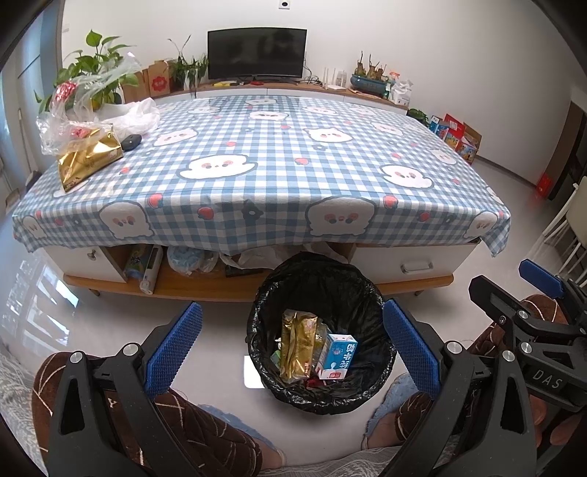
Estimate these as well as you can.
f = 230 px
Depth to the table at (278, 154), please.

About 14.5 in.

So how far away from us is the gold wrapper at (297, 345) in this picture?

I'd say 19.4 in.

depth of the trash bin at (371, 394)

Depth: 11.6 in.

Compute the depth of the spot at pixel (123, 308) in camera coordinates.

Around 23.3 in.

